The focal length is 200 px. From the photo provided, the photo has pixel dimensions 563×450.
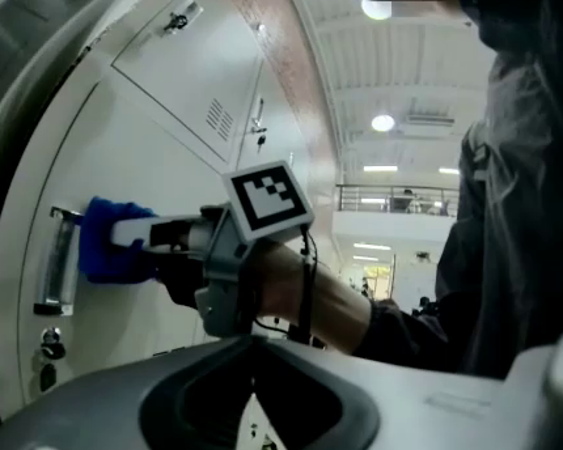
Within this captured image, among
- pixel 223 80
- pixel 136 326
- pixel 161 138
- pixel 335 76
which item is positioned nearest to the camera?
pixel 136 326

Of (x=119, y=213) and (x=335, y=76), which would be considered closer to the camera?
(x=119, y=213)

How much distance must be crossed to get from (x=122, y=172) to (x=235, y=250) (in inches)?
6.74

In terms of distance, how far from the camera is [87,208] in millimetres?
144

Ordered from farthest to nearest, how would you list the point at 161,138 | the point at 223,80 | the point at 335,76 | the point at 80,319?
the point at 335,76
the point at 223,80
the point at 161,138
the point at 80,319

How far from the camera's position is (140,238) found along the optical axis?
14.7cm

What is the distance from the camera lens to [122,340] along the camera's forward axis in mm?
167

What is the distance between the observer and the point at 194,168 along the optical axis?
0.291 m

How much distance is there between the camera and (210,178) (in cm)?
32.5

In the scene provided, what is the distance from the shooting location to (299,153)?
83.7 cm

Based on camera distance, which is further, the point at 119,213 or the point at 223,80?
the point at 223,80

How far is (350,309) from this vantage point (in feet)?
0.631

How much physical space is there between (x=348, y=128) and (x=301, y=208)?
5049mm

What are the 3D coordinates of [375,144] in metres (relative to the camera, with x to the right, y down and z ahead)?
(2.228, -1.915, 4.490)

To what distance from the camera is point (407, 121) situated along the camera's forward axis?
12.924ft

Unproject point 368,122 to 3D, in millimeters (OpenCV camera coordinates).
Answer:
(1979, -2311, 4190)

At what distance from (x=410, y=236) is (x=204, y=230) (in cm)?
462.1

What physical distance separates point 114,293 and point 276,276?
186 mm

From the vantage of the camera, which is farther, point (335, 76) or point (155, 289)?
point (335, 76)

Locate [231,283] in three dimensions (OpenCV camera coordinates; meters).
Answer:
(-0.041, 0.048, 0.154)

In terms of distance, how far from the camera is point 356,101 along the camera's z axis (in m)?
3.836

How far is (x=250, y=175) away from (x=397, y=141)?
531.8cm

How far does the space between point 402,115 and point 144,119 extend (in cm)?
510.0
